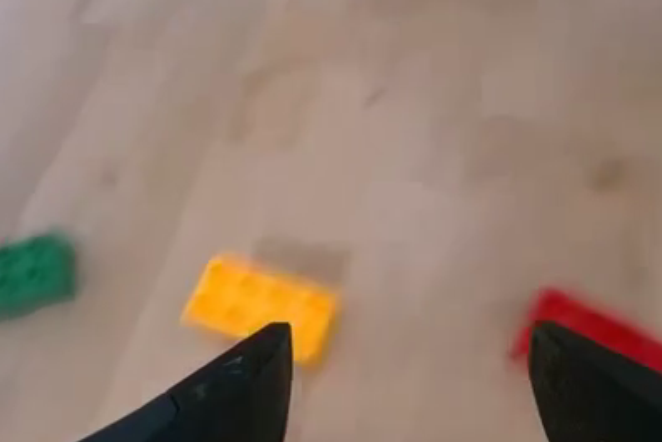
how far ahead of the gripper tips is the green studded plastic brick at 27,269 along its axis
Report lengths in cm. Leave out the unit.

14.8

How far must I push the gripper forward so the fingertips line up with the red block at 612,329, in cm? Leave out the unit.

10.0

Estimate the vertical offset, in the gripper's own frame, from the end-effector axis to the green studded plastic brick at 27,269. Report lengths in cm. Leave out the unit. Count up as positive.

-3.9

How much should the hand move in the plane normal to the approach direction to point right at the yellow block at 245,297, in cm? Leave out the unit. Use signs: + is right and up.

-6.2, -4.4

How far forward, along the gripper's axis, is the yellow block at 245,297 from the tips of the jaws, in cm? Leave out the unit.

12.6

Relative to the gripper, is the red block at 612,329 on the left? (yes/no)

no

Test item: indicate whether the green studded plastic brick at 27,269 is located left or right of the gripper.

left

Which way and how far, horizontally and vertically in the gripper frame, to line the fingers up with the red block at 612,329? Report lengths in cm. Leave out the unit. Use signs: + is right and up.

9.3, -4.7

